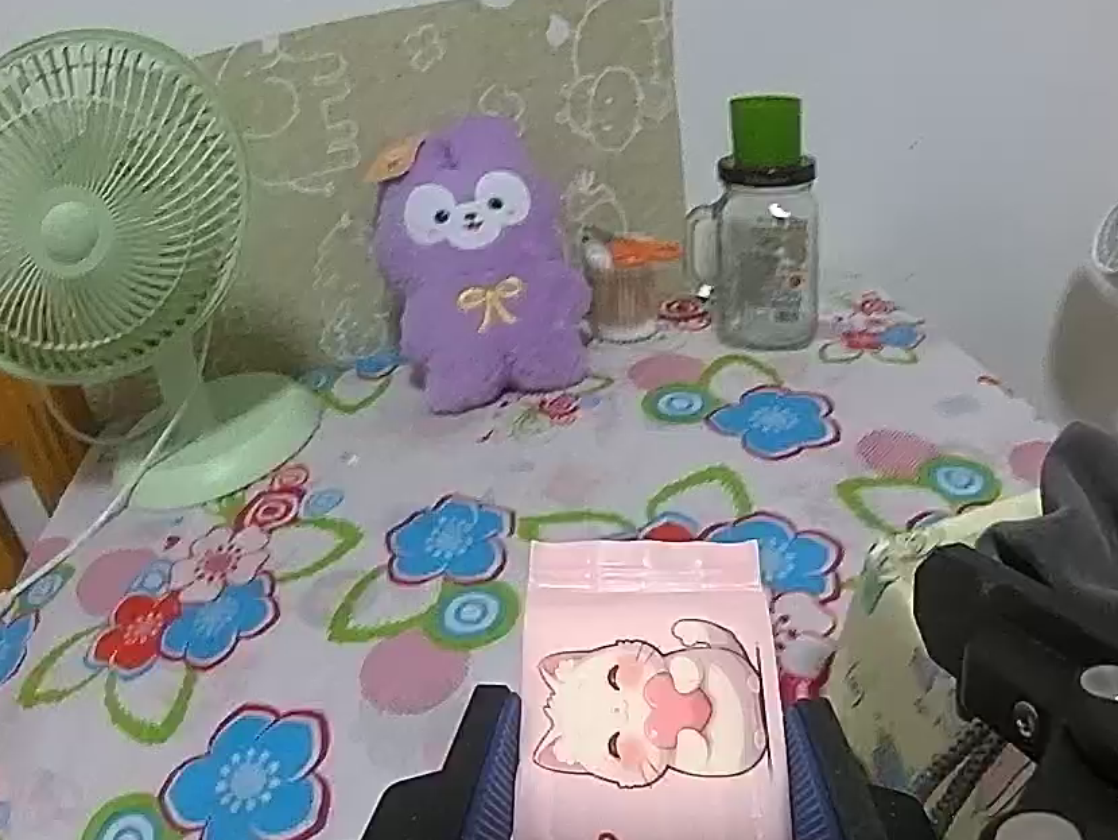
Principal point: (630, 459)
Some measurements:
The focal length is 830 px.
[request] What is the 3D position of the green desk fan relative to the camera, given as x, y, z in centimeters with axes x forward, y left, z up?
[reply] (34.7, 30.1, 15.3)
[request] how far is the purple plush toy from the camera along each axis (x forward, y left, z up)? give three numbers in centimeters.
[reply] (54.3, 12.2, 17.2)
